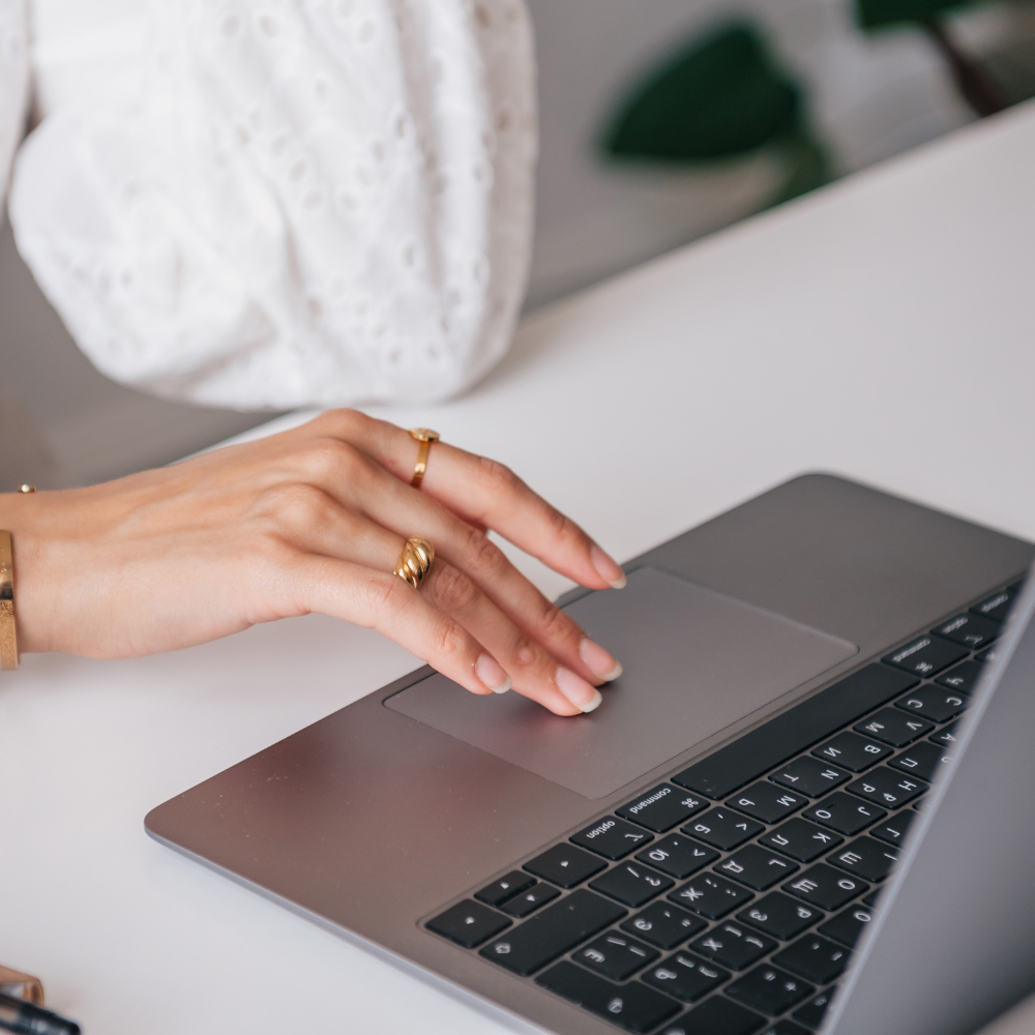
How much distance lies between the gold bangle bracelet at pixel (5, 598) and the black keyboard key at pixel (794, 731), point to point?
A. 5 inches
B. 9 inches
B
Estimate the camera's range to the trackpad.
A. 13 inches
B. 26 inches
B
